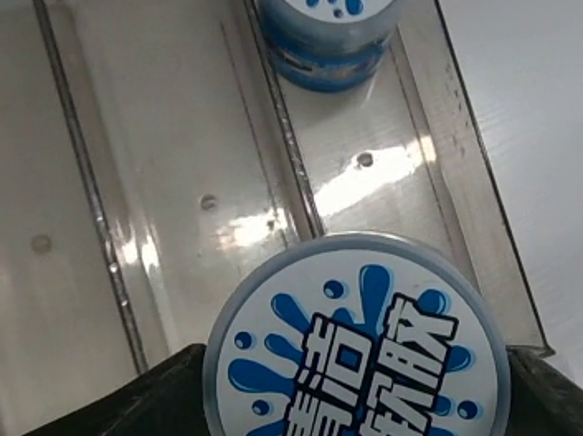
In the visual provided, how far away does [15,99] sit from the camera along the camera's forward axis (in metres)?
0.325

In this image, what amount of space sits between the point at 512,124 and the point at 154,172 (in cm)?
18.1

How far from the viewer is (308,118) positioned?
12.88 inches

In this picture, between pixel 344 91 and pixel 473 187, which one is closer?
pixel 473 187

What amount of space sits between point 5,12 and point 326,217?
17.6cm

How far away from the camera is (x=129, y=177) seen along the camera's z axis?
32.0cm

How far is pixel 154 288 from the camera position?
0.312m

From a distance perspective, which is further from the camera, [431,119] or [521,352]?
[431,119]

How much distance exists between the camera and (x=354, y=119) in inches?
12.91

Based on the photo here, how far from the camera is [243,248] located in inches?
12.44

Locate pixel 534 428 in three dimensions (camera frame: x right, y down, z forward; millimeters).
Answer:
(43, 37, 107)

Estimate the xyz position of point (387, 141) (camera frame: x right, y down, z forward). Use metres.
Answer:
(0.048, -0.038, 0.327)

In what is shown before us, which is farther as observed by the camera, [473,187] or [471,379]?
[473,187]

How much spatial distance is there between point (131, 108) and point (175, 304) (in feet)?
0.314

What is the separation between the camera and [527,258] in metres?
0.319

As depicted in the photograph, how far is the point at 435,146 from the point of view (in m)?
0.327

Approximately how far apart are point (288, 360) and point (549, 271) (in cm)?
23.1

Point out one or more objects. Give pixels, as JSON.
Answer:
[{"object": "bins", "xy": [83, 180]}]
